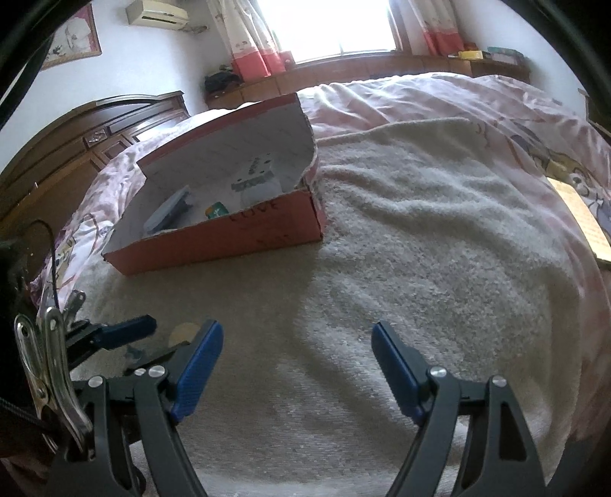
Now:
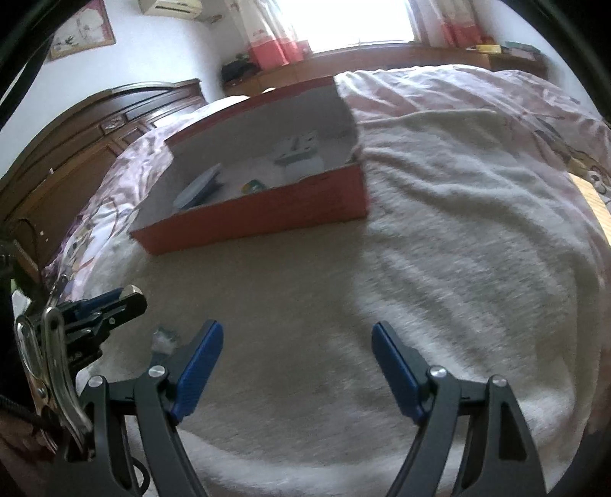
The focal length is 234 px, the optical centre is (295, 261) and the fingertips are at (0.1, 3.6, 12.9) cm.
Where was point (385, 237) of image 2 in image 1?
[337, 260]
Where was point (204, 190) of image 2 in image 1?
[172, 213]
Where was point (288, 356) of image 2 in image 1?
[241, 379]
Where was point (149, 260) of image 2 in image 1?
[123, 281]
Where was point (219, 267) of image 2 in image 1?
[185, 290]
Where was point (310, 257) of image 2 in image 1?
[265, 282]
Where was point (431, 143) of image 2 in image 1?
[397, 157]
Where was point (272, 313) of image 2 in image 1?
[233, 337]
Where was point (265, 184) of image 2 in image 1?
[226, 207]
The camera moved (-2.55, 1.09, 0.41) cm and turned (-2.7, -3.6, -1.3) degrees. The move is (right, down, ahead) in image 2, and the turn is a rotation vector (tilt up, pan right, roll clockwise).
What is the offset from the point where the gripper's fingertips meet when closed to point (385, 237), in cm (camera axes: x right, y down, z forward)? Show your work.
Match in image 1: (337, 260)
Lens distortion: too large to triangulate
Estimated depth ≈ 17.2 cm
Right of the camera ≈ 7.0 cm
Down from the camera ≈ -1.9 cm
From the fingertips = (right, down, depth) − fingertips = (7.0, -1.9, 17.2) − (0.1, 3.6, 12.9) = (6.9, -5.5, 4.3) cm
Would the fingertips close on that exact spot? no
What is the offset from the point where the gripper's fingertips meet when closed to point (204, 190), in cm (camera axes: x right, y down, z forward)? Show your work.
Match in image 1: (172, 213)
Lens distortion: too large to triangulate
Estimated depth ≈ 26.6 cm
Right of the camera ≈ -11.3 cm
Down from the camera ≈ -8.7 cm
From the fingertips = (right, down, depth) − fingertips = (-11.3, -8.7, 26.6) − (0.1, 3.6, 12.9) = (-11.4, -12.3, 13.7) cm
Would the fingertips close on that exact spot? no
